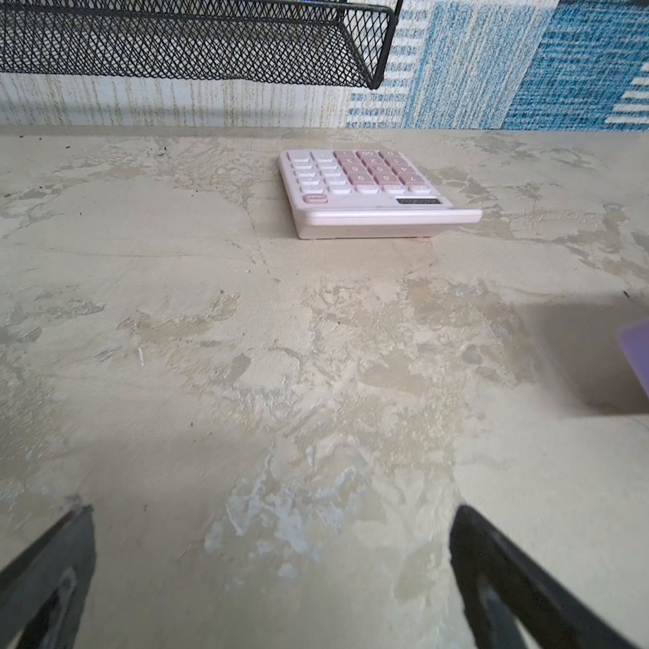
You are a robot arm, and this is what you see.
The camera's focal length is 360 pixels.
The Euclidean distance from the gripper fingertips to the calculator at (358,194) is 22.4 centimetres.
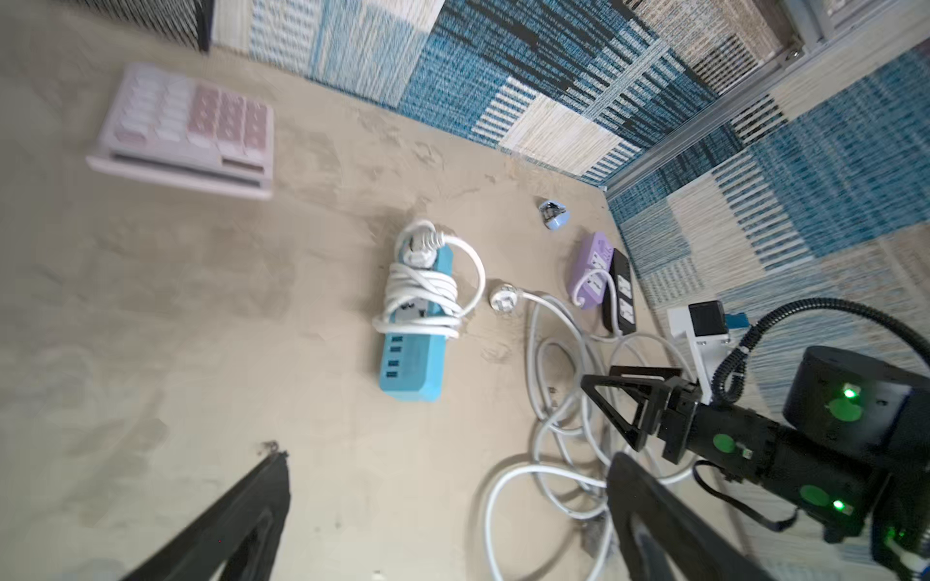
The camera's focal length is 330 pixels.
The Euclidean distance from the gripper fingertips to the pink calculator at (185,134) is 35.4 centimetres.
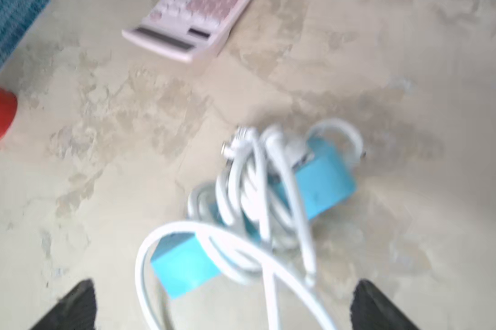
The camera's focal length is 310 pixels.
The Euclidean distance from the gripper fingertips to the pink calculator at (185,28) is 31.4 centimetres.
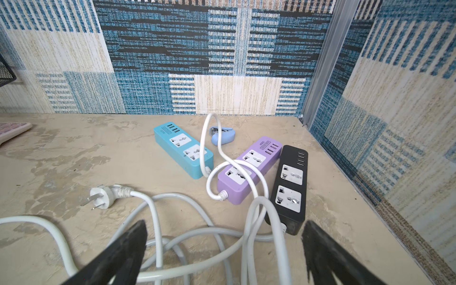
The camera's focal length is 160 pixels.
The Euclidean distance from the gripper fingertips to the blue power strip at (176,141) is 26.1 centimetres.
